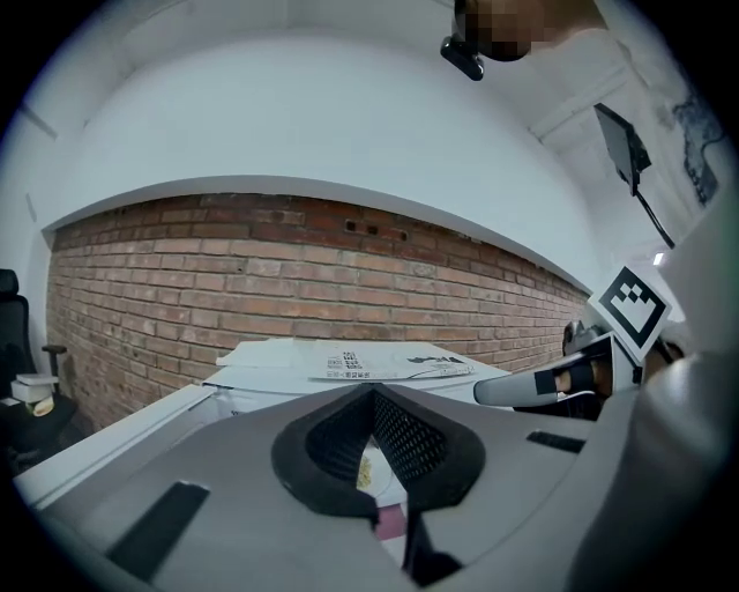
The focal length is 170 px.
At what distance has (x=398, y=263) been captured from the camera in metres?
0.608

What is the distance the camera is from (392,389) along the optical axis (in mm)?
98

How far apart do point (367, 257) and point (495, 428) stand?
56.4 centimetres

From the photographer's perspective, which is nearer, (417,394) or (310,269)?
(417,394)

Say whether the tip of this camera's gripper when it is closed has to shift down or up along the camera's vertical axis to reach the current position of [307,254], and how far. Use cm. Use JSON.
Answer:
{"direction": "up", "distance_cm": 19.0}

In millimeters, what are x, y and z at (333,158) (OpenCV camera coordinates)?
(-107, -396, 415)

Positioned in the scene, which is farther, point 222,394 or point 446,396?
point 446,396

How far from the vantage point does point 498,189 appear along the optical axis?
57.8 centimetres

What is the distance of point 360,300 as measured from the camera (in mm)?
568

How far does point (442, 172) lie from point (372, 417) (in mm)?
696

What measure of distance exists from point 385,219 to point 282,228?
35.6 centimetres

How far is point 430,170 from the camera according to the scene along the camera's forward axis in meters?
0.491

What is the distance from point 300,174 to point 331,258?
0.266 meters

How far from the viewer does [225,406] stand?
0.469 ft

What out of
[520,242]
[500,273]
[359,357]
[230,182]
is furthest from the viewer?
[500,273]

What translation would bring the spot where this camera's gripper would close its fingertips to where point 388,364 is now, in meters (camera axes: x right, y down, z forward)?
(0.019, 0.049, 0.146)

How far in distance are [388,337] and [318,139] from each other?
0.671 meters

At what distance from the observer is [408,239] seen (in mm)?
621

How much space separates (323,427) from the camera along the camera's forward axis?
6.3 centimetres

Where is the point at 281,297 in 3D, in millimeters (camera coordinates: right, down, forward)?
(-277, 0, 506)

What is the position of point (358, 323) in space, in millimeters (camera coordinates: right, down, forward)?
(-40, 83, 563)

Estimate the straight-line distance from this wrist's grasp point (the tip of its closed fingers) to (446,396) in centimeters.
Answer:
16.3

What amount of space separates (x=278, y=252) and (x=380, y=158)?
16.90 inches

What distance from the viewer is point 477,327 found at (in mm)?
694

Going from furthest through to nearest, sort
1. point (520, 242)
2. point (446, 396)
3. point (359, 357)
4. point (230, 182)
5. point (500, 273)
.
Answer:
point (500, 273) > point (520, 242) > point (230, 182) > point (359, 357) > point (446, 396)

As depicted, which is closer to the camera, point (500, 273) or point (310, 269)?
point (310, 269)

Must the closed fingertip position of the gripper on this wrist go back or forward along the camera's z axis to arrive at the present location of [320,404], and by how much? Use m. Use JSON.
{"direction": "back", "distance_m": 0.030}
